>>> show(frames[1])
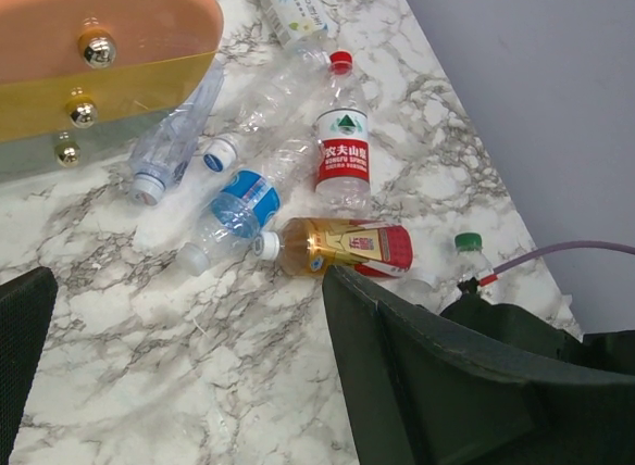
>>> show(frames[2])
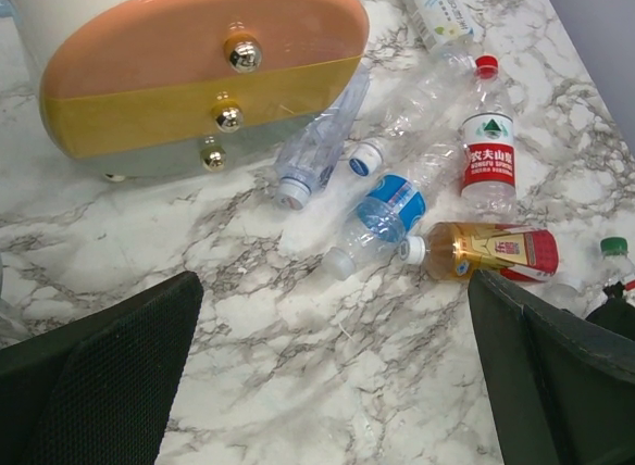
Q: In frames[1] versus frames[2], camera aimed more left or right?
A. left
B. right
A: B.
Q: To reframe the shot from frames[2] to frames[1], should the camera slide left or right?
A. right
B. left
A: A.
